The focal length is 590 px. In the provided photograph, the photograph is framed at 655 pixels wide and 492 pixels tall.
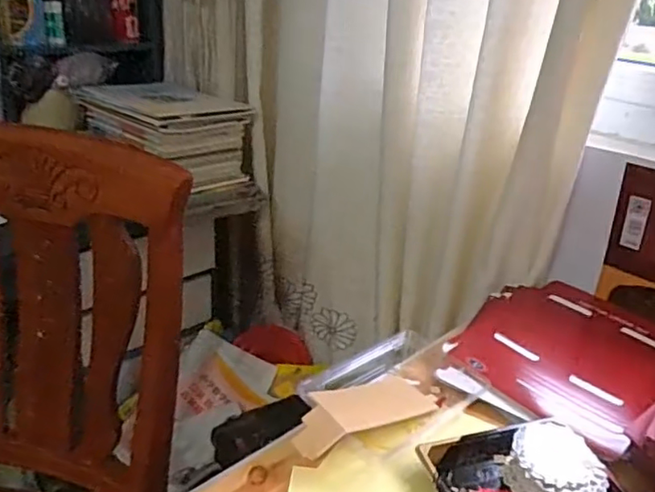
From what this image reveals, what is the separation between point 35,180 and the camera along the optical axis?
0.744 m

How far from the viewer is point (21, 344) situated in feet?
2.796

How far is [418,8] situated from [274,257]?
665 millimetres

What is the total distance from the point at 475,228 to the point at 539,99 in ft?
0.759

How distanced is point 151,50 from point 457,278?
0.840m

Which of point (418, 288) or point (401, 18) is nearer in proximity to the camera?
point (401, 18)

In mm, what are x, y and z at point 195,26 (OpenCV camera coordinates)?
(-281, -467, 1238)

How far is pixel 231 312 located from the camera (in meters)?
1.441

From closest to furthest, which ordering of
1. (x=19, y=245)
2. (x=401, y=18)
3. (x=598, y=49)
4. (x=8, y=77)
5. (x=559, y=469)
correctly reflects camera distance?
(x=559, y=469), (x=598, y=49), (x=19, y=245), (x=401, y=18), (x=8, y=77)

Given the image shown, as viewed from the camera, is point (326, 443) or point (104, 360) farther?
point (104, 360)

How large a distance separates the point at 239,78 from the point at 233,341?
593 mm

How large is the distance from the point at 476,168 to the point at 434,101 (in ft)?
0.413

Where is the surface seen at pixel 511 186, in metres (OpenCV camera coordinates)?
(0.248, -0.081, 0.785)

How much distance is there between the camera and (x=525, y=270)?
84.2cm

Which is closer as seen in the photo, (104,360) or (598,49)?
(598,49)

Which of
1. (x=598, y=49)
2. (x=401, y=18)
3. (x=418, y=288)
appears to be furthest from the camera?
(x=418, y=288)

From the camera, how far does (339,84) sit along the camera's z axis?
1012mm

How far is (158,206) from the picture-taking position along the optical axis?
698 millimetres

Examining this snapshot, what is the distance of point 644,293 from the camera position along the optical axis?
2.647 ft

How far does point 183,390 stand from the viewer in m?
1.253

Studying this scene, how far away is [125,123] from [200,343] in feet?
1.657

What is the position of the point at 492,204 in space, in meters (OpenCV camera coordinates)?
(0.249, -0.062, 0.876)

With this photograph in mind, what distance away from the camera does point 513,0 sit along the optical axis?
28.40 inches
